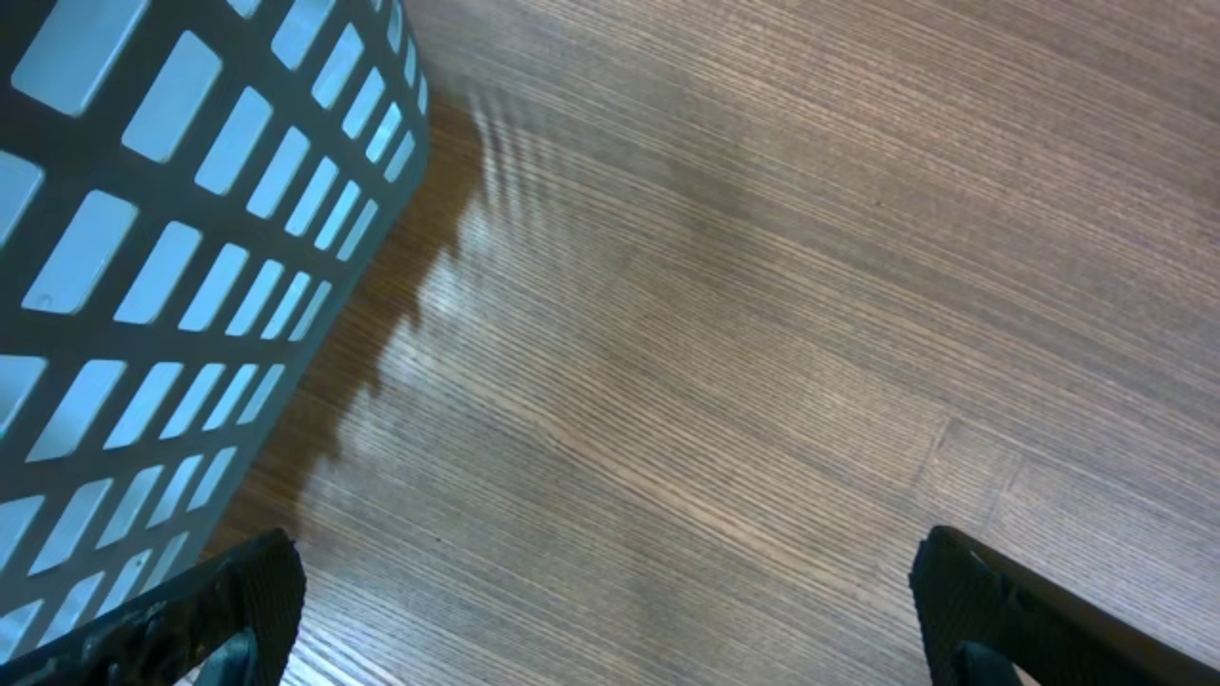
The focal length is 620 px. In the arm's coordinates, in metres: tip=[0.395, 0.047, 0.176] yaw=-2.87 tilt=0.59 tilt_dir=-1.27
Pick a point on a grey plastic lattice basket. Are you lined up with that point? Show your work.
Grey plastic lattice basket: pixel (172, 248)
Spot straight below the gripper: (615, 472)
Gap right in the picture ≈ -0.104 m
Gap up in the picture ≈ 0.061 m
Picture right, in the arm's axes = (cos(yaw), sin(yaw)) = (cos(-2.87), sin(-2.87)) = (-0.963, -0.268)
Picture up, in the arm's axes = (-sin(yaw), cos(yaw)) = (0.268, -0.963)
Move = gap right * picture right + gap up * picture up = -0.104 * (-0.963, -0.268) + 0.061 * (0.268, -0.963) = (0.116, -0.031) m
New position = tip + move = (0.395, 0.047) + (0.116, -0.031) = (0.511, 0.016) m
Distance to move = sqrt(0.116^2 + (-0.031)^2) = 0.120 m
Lined up (within 0.02 m)? 0.120 >= 0.02, so no
